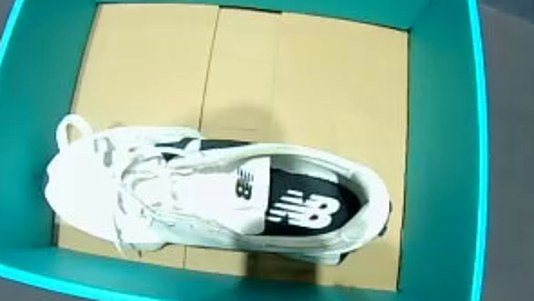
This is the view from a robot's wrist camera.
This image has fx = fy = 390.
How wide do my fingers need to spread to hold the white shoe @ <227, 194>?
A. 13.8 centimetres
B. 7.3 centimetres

B.

